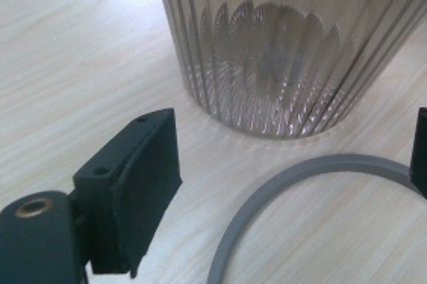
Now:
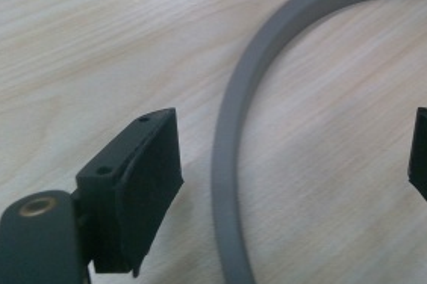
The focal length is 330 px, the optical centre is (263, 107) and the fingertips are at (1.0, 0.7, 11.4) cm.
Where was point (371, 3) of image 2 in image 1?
[303, 182]
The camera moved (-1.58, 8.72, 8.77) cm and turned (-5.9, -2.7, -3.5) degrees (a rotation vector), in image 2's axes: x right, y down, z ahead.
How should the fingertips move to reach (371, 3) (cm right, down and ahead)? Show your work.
In image 1: (303, 182)
Lens distortion: small
With the camera's turn undone = (303, 182) rotated by (5.9, 2.7, 3.5) degrees = (314, 150)
Parallax in y = 150 − 3 = 147 px
Pixels from centre = 150 − 107 = 43 px
Depth = (focal length × move down − pixels from centre × move ahead) / parallax = (330 × 8.72 − 43 × 8.77) / 147 = (2877.6 − 377.11) / 147 = 2500.49 / 147 = 17.0 cm
Right of the camera = (x − centre x) × depth / focal length = (371 − 263) × 17.0 / 330 = 5.6 cm
Down from the camera = (y − centre y) × depth / focal length = (3 − 107) × 17.0 / 330 = -5.4 cm
Offset = (right, down, depth) − fingertips = (5.6, -5.4, 17.0) − (1.0, 0.7, 11.4) = (4.6, -6.1, 5.6) cm
Between the fingers? no
